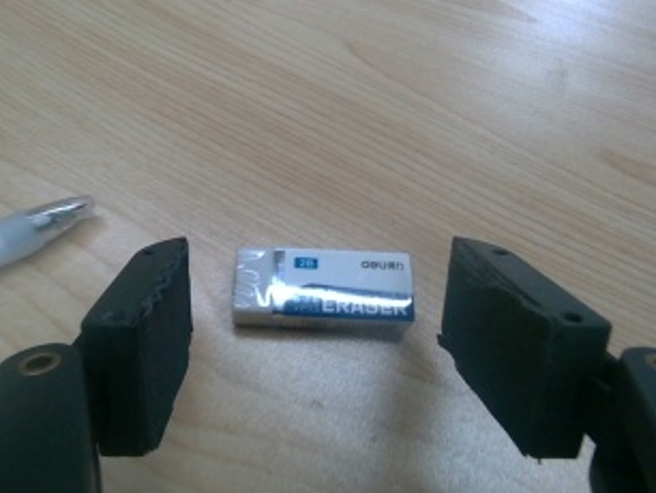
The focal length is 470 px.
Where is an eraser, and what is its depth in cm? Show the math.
Pixel: (305, 288)
Endpoints: (234, 288), (412, 288)
Size in pixels = 412 − 234 = 178 px
Real size ≈ 4.3 cm
Distance from the camera = focal length × real size ÷ size in pixels = 470 × 4.3 ÷ 178 = 11.4 cm
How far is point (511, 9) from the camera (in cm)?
17.7
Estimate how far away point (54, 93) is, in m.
0.151
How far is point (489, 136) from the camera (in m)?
0.151
